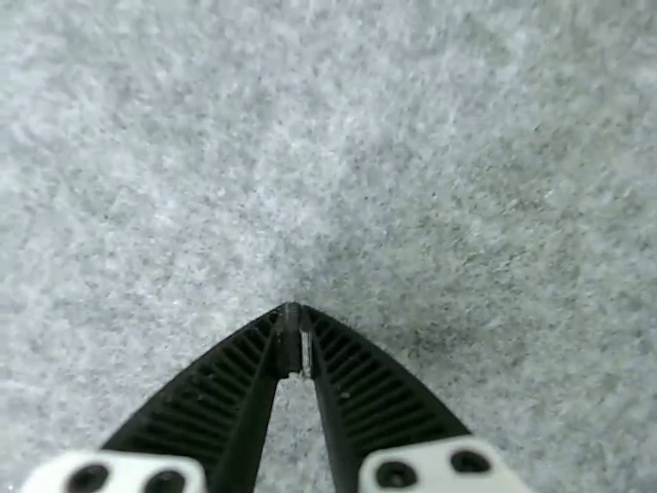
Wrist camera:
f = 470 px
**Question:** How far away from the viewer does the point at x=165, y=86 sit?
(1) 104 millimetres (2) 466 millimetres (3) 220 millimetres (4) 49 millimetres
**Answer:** 1

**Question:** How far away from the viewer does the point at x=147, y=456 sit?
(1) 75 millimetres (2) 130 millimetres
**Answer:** 1

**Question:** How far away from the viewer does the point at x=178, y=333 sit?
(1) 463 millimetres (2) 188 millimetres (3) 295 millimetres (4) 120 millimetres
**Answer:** 4

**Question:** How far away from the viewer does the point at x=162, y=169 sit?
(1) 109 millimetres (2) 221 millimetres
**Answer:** 1

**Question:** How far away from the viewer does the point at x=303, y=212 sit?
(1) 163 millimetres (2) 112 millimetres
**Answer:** 2

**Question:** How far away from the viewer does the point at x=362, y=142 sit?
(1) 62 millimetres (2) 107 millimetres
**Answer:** 2

